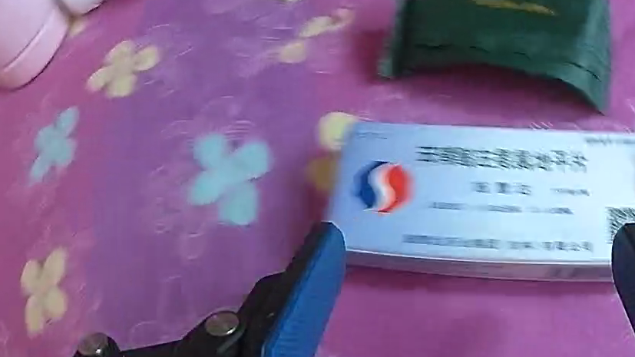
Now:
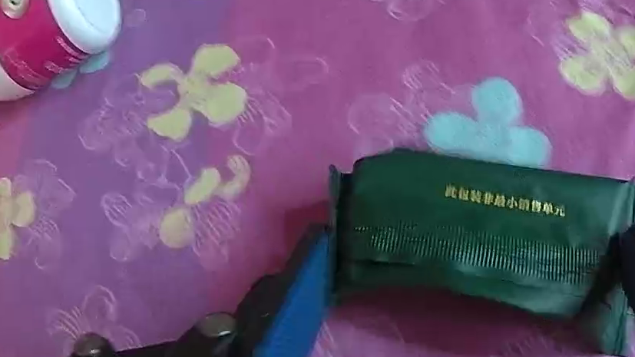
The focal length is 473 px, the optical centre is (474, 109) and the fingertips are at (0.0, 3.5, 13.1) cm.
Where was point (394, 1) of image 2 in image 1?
out of view
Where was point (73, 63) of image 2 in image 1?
out of view
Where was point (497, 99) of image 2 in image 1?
out of view
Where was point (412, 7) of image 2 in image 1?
out of view
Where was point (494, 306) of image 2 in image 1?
[506, 73]
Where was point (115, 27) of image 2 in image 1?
out of view
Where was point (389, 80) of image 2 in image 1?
out of view
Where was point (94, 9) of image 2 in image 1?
out of view
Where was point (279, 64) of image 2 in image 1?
out of view
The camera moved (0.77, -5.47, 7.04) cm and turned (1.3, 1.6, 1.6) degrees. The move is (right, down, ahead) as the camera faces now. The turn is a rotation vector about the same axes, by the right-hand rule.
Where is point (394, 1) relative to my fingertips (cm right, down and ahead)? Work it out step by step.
Match in image 1: out of view, so can't triangulate
Depth ≈ 17.4 cm
Right of the camera ≈ -3.1 cm
Down from the camera ≈ -4.1 cm
Offset = (right, down, depth) − fingertips = (-3.1, -4.1, 17.4) − (0.0, 3.5, 13.1) = (-3.1, -7.6, 4.3) cm
If I closed now, would that point be between the fingertips? no
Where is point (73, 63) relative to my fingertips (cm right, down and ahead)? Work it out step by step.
Match in image 1: out of view, so can't triangulate
Depth ≈ 13.8 cm
Right of the camera ≈ -16.2 cm
Down from the camera ≈ -1.9 cm
Offset = (right, down, depth) − fingertips = (-16.2, -1.9, 13.8) − (0.0, 3.5, 13.1) = (-16.2, -5.4, 0.7) cm
If I closed now, would that point be between the fingertips? no
